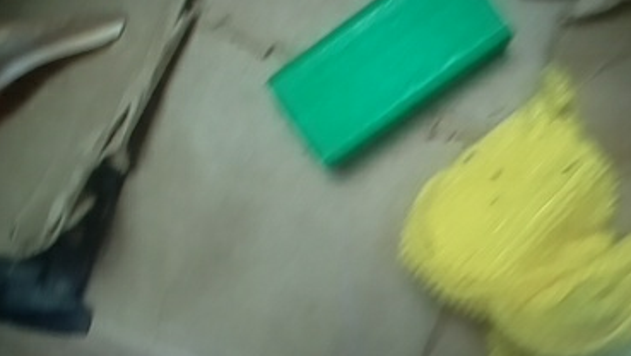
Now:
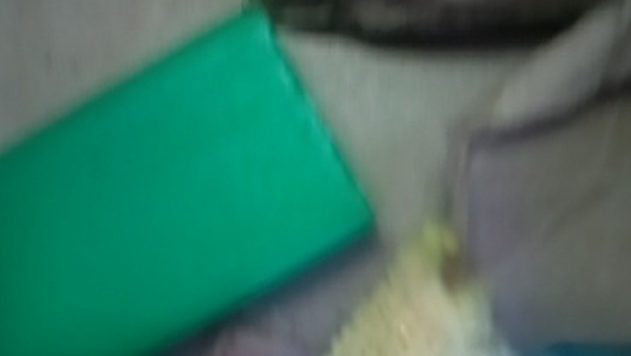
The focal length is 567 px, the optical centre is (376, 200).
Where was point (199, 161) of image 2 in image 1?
[440, 27]
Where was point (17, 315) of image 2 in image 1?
[356, 90]
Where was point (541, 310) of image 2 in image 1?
[592, 112]
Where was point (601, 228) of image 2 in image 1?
[625, 73]
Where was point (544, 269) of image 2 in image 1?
[595, 92]
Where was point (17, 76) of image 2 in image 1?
out of view
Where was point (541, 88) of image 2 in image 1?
out of view
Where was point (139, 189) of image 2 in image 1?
[413, 38]
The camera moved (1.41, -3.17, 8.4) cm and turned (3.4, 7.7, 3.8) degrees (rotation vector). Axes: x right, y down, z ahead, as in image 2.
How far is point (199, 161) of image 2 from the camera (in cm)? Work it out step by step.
Match in image 1: (440, 27)
Lens distortion: small
With the camera's turn undone = (440, 27) rotated by (-3.4, -7.7, -3.8) degrees = (353, 63)
Parallax in x = 353 − 199 = 154 px
Pixels from centre = 353 − 376 = -23 px
Depth = (focal length × move right − pixels from centre × move ahead) / parallax = (567 × 1.41 − (-23) × 8.4) / 154 = (799.47 − (-193.2)) / 154 = 992.67 / 154 = 6.4 cm
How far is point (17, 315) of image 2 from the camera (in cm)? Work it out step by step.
Match in image 1: (356, 90)
Lens distortion: too large to triangulate
Estimated depth ≈ 6.2 cm
